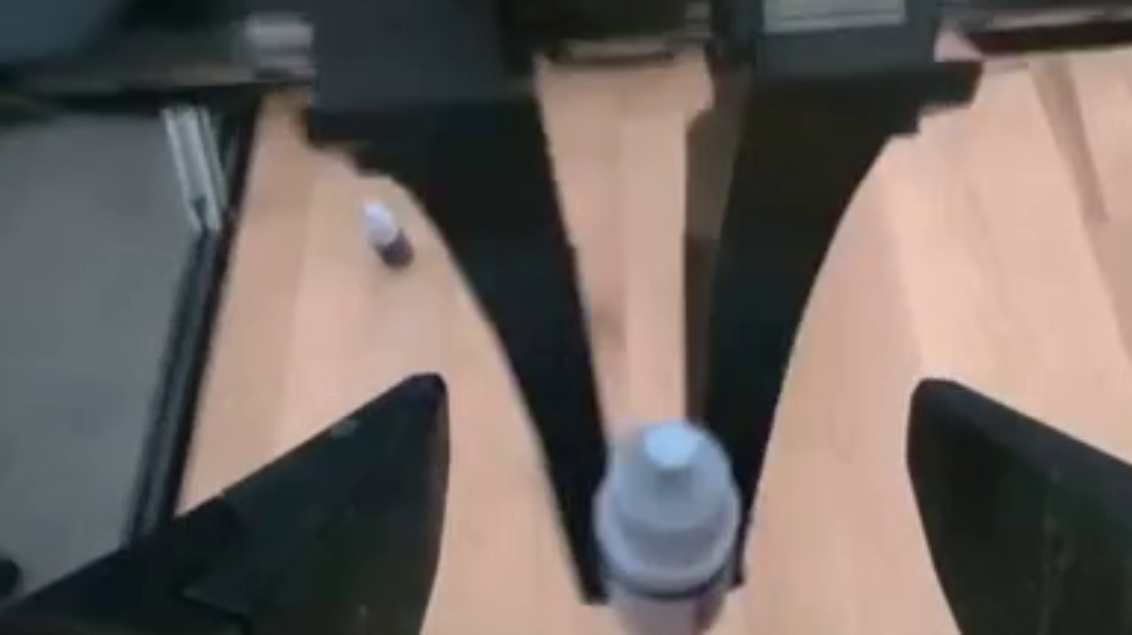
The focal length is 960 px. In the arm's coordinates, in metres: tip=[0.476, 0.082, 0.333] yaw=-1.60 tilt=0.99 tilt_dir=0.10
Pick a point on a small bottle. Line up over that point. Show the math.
Small bottle: at (666, 512)
Spot straight below the gripper: (681, 447)
Offset right in the picture: about -0.003 m
Offset up in the picture: about -0.006 m
Picture right, in the arm's axes = (cos(yaw), sin(yaw)) = (cos(-1.60), sin(-1.60)) = (-0.029, -1.000)
Picture up, in the arm's axes = (-sin(yaw), cos(yaw)) = (1.000, -0.029)
Move = offset right * picture right + offset up * picture up = -0.003 * (-0.029, -1.000) + (-0.006) * (1.000, -0.029) = (-0.006, 0.003) m
New position = tip + move = (0.476, 0.082) + (-0.006, 0.003) = (0.470, 0.085) m
Length of the move = sqrt((-0.006)^2 + 0.003^2) = 0.007 m
Lined up before moving (within 0.02 m)? 0.007 < 0.02, so yes
